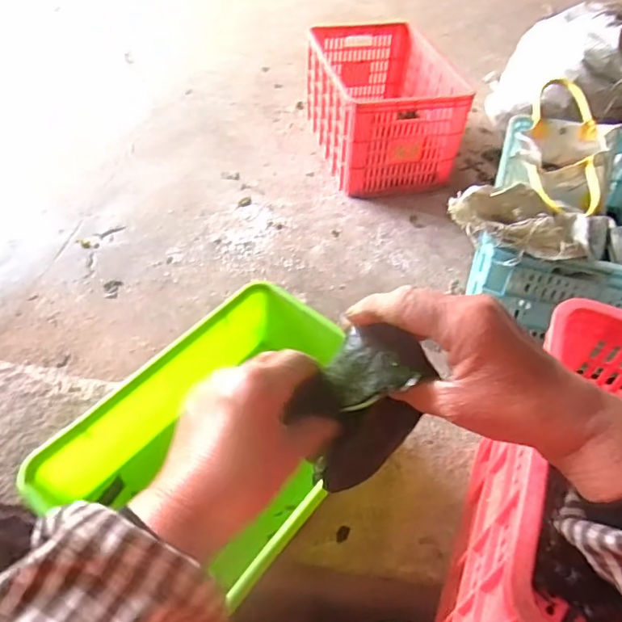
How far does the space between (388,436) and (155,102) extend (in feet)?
6.55

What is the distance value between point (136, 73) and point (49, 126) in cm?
49.1

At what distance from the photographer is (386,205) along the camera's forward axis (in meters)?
1.58

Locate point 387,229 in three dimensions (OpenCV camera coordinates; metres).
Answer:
(0.221, -0.237, 1.500)

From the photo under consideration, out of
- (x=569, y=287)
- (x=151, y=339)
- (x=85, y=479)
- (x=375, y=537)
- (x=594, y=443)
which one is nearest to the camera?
(x=594, y=443)

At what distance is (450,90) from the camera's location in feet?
5.34

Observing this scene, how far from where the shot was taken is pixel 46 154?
1.72 m

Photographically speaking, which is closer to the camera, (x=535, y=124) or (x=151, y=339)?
(x=151, y=339)

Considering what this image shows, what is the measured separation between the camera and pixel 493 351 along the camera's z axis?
0.843 feet

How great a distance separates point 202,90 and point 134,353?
1.34 m

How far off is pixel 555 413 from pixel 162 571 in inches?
7.53

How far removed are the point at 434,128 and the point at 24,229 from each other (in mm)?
1209

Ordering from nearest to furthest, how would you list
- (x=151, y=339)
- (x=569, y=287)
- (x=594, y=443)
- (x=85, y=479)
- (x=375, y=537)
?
(x=594, y=443) < (x=85, y=479) < (x=375, y=537) < (x=569, y=287) < (x=151, y=339)

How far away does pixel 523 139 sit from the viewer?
1.30 metres

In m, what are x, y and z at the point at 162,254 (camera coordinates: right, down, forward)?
(-0.400, -0.151, 1.397)

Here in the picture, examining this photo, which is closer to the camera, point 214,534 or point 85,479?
point 214,534

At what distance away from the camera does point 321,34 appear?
1734mm

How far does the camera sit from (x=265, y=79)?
2.16 meters

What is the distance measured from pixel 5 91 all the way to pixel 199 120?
0.78 m

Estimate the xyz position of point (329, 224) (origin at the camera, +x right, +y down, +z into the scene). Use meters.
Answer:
(0.055, -0.252, 1.501)

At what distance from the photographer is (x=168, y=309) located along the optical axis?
1265 mm

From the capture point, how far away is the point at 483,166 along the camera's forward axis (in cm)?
176.6

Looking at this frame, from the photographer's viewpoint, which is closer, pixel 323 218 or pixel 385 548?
pixel 385 548
